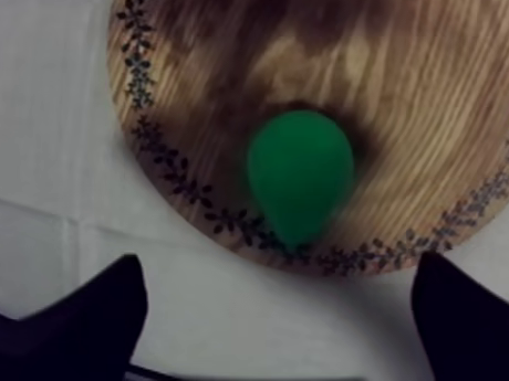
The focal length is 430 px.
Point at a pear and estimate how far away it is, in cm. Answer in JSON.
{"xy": [300, 173], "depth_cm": 23.1}
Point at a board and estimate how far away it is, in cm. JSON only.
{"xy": [423, 86], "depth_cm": 26.0}
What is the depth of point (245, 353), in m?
0.32
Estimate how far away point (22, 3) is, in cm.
26.2
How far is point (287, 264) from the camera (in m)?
0.29
